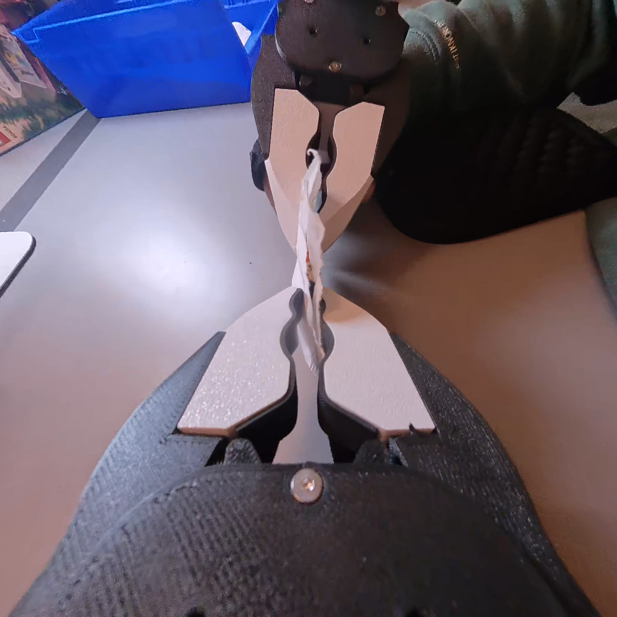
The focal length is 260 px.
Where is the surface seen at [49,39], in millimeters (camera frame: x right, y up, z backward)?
(-319, 331, -319)

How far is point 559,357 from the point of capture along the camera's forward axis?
0.155 meters

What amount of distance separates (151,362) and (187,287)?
0.067 metres

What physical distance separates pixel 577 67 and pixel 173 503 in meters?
0.379

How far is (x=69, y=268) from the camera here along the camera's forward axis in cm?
25.6

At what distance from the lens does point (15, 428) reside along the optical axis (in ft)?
0.606

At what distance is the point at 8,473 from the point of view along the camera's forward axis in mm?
171

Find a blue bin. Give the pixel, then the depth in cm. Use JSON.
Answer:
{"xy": [140, 57], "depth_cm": 32.6}

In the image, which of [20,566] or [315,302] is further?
[20,566]

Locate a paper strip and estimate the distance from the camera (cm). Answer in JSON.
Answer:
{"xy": [308, 240], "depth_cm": 10.9}

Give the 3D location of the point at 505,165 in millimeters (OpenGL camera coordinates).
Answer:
(157, 114, -207)

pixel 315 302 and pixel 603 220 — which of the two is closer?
pixel 315 302

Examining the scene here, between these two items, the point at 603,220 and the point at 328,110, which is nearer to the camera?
the point at 328,110

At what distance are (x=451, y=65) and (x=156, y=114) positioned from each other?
0.399 meters

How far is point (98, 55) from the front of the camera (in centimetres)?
32.9

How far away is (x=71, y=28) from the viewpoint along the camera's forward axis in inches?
12.06

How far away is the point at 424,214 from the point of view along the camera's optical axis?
202 mm

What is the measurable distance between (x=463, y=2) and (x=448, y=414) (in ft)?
1.016

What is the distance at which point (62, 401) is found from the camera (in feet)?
0.621
